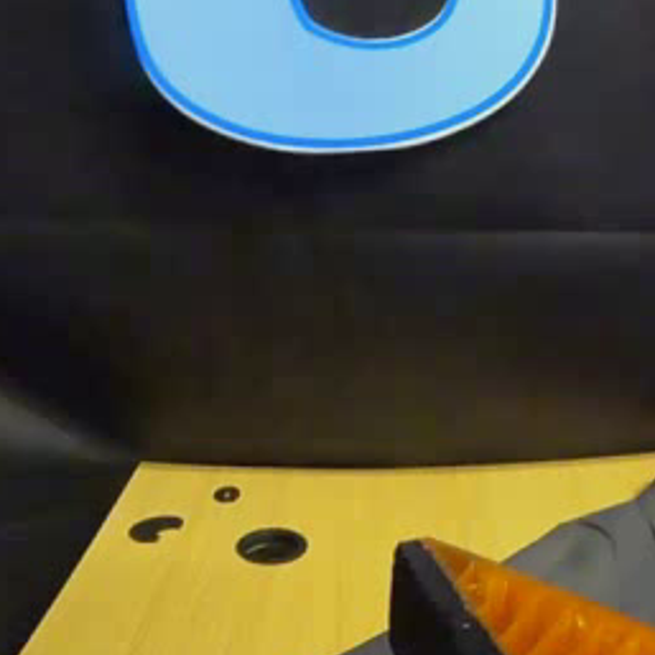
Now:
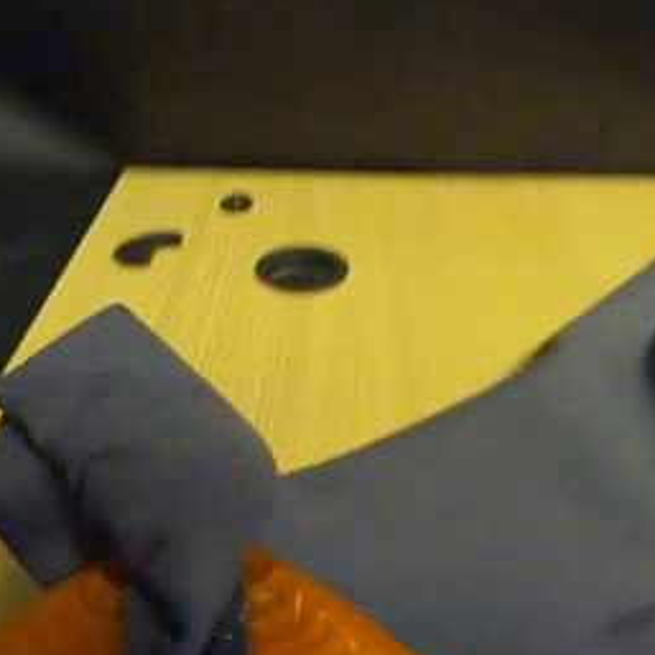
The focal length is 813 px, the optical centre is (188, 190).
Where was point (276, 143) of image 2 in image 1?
[261, 447]
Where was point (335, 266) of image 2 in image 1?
[297, 543]
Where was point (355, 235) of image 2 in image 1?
[316, 520]
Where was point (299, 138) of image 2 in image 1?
[279, 444]
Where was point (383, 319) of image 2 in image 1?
[328, 584]
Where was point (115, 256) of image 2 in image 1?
[130, 533]
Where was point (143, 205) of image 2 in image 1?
[154, 495]
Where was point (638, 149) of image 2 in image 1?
[549, 442]
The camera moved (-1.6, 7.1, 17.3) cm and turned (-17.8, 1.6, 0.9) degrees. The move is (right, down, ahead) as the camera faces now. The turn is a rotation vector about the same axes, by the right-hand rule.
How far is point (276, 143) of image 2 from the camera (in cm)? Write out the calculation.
Same point in image 1: (261, 447)
Lens distortion: too large to triangulate
Depth ≈ 55.5 cm
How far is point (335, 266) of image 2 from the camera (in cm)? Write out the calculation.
Same point in image 1: (297, 543)
Lens distortion: too large to triangulate
Depth ≈ 46.0 cm
